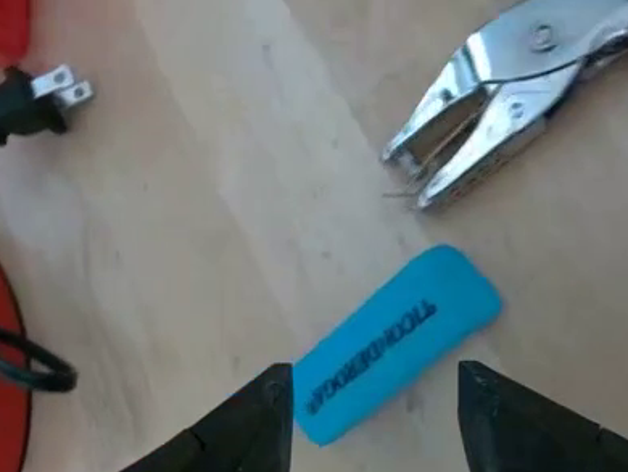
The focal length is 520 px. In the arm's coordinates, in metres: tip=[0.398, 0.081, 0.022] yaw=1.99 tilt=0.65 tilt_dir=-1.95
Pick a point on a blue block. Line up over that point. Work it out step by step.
Blue block: pixel (392, 342)
Where the gripper would land: (400, 376)
Gap right in the image: about -0.002 m
Gap up in the image: about 0.008 m
Image right, in the arm's axes = (cos(yaw), sin(yaw)) = (cos(1.99), sin(1.99)) = (-0.407, 0.913)
Image up, in the arm's axes = (-sin(yaw), cos(yaw)) = (-0.913, -0.407)
Move = gap right * image right + gap up * image up = -0.002 * (-0.407, 0.913) + 0.008 * (-0.913, -0.407) = (-0.006, -0.005) m
New position = tip + move = (0.398, 0.081) + (-0.006, -0.005) = (0.392, 0.076) m
Length of the move = sqrt((-0.006)^2 + (-0.005)^2) = 0.008 m
Lined up to begin with (within 0.02 m)? 0.008 < 0.02, so yes
